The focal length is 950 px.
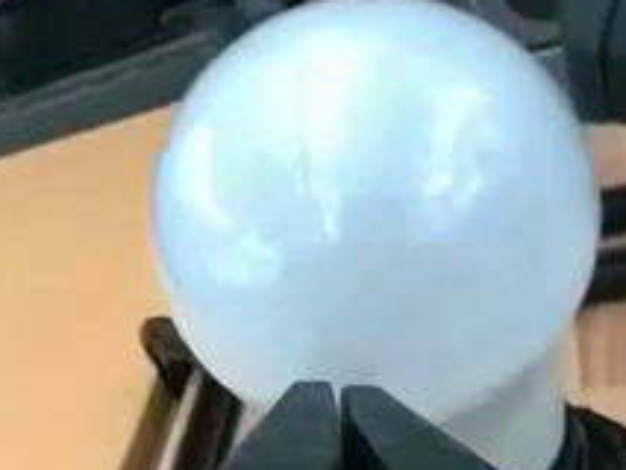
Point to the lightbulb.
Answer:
(380, 204)

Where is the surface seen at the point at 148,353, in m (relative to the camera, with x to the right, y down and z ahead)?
(-0.102, 0.073, 0.576)

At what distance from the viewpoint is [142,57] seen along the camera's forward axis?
317.7 cm

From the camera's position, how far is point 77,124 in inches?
118.02

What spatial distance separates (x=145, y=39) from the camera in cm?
312.7

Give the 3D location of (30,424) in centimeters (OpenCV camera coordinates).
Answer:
(-18.2, 12.2, 59.6)

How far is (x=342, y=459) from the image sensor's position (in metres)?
0.089

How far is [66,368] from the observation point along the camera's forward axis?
63.1 centimetres

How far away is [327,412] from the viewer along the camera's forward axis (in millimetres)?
96

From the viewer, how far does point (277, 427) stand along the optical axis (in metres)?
0.091

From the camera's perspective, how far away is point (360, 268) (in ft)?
0.374
